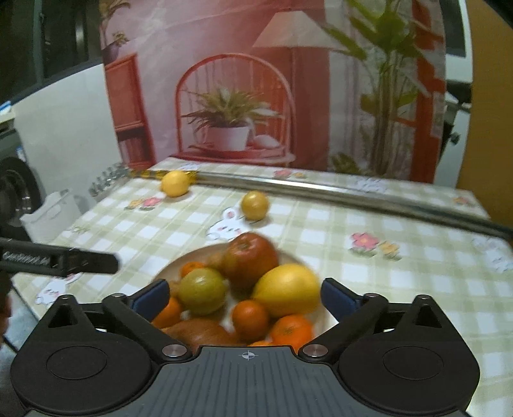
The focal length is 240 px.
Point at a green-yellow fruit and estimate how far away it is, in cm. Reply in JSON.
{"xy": [202, 290], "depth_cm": 22.6}
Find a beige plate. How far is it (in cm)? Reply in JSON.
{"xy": [175, 263], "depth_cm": 28.8}
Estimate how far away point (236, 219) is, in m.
0.401
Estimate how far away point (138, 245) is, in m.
0.363
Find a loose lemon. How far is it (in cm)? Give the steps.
Pixel: (174, 183)
Edge pixels: (160, 184), (190, 184)
Size in the image = 190 - 160 = 30 px
Physical size ≈ 6.3 cm
Distance = focal length · physical size / size in the image = 240 · 6.3 / 30 = 50.4 cm
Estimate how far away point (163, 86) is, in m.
0.719
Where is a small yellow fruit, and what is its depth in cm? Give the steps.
Pixel: (254, 205)
Edge pixels: (241, 213), (268, 198)
Size in the image = √((268 - 241)² + (213 - 198)²) = 31 px
Physical size ≈ 4.9 cm
Distance = focal length · physical size / size in the image = 240 · 4.9 / 31 = 37.9 cm
